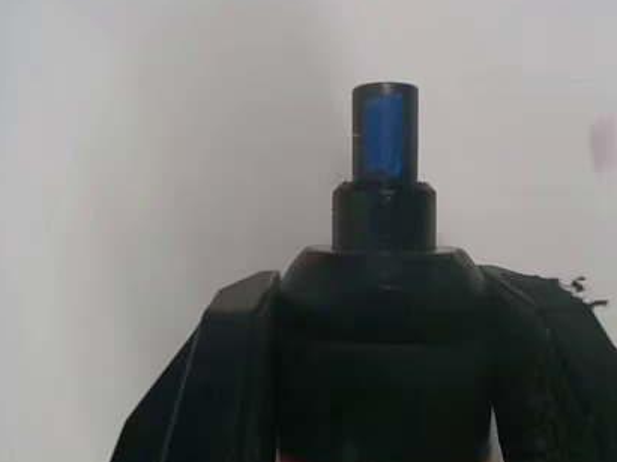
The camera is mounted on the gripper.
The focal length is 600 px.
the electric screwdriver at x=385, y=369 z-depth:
8cm
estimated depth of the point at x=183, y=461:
6cm
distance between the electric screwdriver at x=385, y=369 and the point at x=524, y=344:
2cm
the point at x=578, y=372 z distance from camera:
6cm
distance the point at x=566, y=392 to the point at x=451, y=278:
2cm
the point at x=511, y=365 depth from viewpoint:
8cm
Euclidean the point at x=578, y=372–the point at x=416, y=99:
4cm
